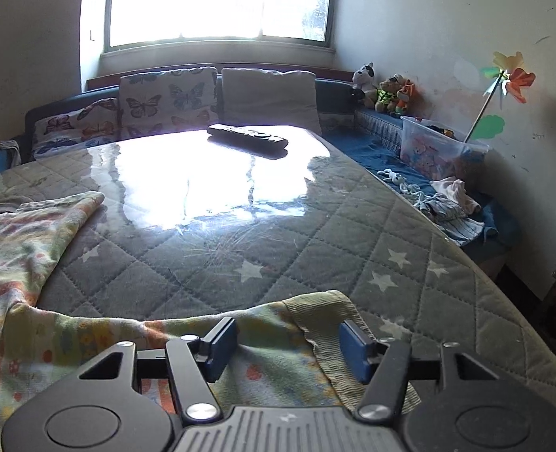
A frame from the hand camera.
Say which is more distant from the camera: the point at (256, 350) or the black remote seen at (248, 138). -> the black remote seen at (248, 138)
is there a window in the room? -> yes, at the back
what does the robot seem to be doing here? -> it looks like it's handling or spreading a patterned cloth on a quilted surface.
Tell me the distance between the camera and the toy bin seen at (438, 147). Roughly is fine. Write numbers in words. -> one hundred seventeen centimetres
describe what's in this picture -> a black gripper is in front of a colorful cloth on a grey quilted surface with stars, with a black remote, cushions, stuffed toys, a plastic bin and a bright window further back.
I need the actual distance from the black remote seen at (248, 138) to the toy bin seen at (438, 147), not the on-screen one. Roughly is fine. Write numbers in words. -> one hundred six centimetres
